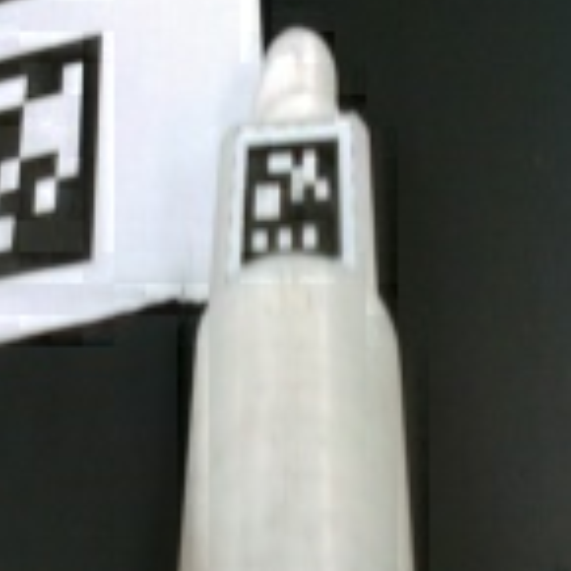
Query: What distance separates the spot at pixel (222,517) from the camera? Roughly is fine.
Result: around 4 in
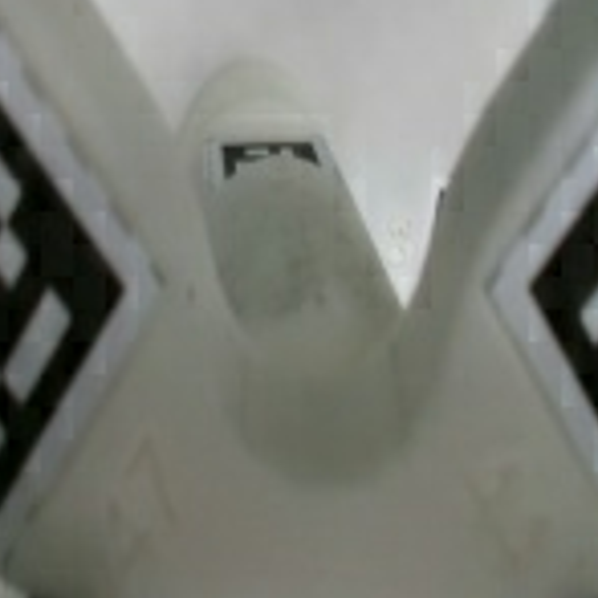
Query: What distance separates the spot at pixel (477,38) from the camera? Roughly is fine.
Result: around 7 in
